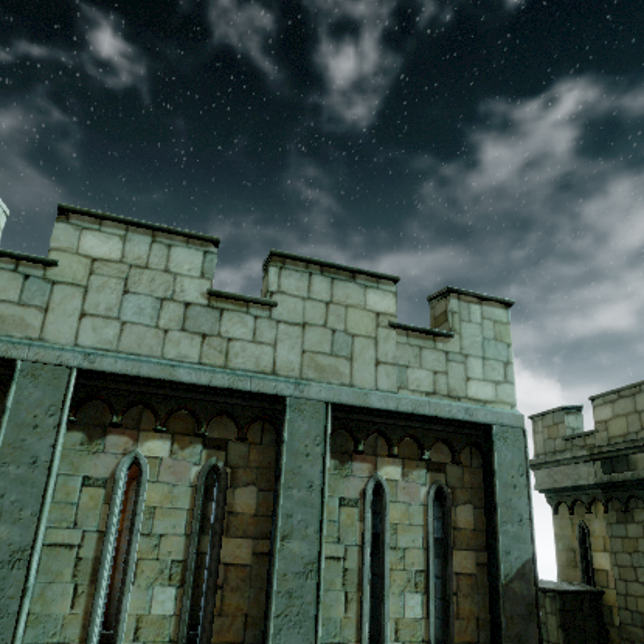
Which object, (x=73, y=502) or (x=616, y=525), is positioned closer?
(x=73, y=502)

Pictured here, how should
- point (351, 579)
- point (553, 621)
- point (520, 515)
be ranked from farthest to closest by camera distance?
1. point (553, 621)
2. point (520, 515)
3. point (351, 579)

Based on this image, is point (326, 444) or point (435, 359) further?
point (435, 359)

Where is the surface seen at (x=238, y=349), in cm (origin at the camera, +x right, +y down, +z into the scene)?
(-112, 41, 659)

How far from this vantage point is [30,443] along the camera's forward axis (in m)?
5.36

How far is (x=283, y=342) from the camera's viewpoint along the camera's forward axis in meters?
6.84

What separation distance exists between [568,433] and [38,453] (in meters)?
12.0

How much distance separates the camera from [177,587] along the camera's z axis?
544 cm

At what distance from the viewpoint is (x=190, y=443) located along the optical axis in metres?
6.13

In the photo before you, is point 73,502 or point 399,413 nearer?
point 73,502

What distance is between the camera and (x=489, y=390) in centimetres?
764

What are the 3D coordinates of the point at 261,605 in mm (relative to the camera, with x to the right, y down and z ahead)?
(-734, 3456, 5628)

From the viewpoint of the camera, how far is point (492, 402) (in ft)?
24.9

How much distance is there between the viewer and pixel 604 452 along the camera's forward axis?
36.4 feet

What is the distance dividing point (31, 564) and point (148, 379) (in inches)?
92.0

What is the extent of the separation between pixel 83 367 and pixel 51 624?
2.85 metres

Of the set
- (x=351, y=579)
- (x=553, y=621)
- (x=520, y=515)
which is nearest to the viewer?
(x=351, y=579)

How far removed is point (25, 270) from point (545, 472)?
41.1ft

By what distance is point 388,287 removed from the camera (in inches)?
305

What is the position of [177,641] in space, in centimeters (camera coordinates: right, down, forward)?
(-163, 363, 519)

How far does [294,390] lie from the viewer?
6.57m

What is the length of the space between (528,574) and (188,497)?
4788 mm

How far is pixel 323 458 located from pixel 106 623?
4977mm
